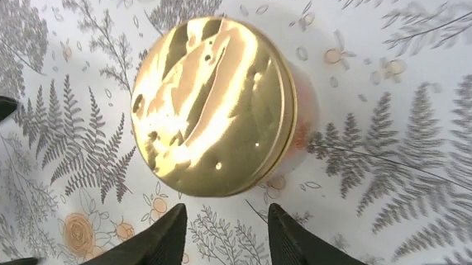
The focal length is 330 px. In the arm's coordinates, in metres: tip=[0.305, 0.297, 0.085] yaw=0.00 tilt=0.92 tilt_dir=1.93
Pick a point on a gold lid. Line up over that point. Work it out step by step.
Gold lid: at (215, 104)
Where the gripper would land: (270, 196)
Gap right in the picture ≈ -0.002 m
Gap up in the picture ≈ 0.048 m
Picture right, in the arm's axes = (cos(yaw), sin(yaw)) = (cos(0.00), sin(0.00)) = (1.000, 0.000)
Picture up, in the arm's axes = (-sin(yaw), cos(yaw)) = (0.000, 1.000)
Move = gap right × picture right + gap up × picture up = -0.002 × (1.000, 0.000) + 0.048 × (0.000, 1.000) = (-0.002, 0.048) m
New position = tip + move = (0.305, 0.297) + (-0.002, 0.048) = (0.303, 0.345) m
Length of the move = √((-0.002)² + 0.048²) = 0.048 m
Lined up before the move (within 0.02 m)? 0.048 ≥ 0.02, so no
